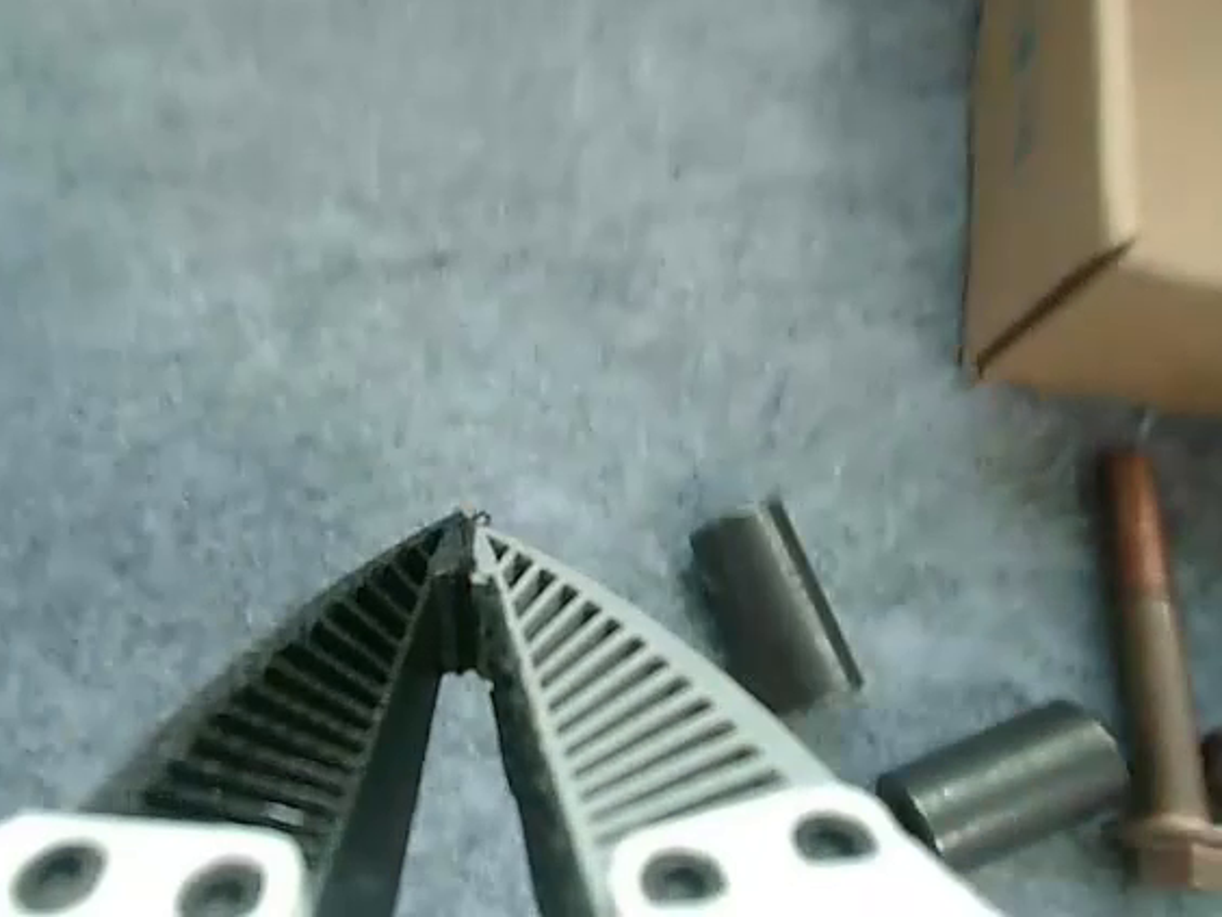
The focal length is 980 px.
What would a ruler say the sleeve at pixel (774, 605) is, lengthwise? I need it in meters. About 0.03 meters
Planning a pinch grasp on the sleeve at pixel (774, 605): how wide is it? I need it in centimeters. About 2 centimeters
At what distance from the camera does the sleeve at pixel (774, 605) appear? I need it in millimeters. About 160 millimeters
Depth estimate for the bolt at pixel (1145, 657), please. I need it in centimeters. About 16 centimeters
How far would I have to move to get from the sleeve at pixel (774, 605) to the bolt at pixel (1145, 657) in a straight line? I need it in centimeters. About 6 centimeters
